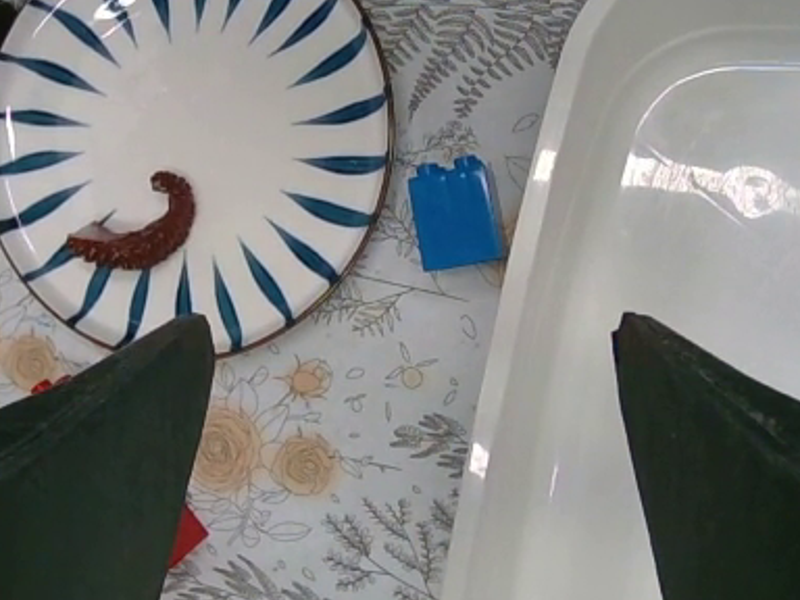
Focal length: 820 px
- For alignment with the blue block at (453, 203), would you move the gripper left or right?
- Right.
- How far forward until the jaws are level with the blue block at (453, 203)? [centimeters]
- 13.4 centimeters.
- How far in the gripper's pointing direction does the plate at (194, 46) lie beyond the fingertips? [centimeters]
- 22.4 centimeters.
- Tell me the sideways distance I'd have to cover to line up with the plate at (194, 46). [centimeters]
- Left 10.3 centimeters.
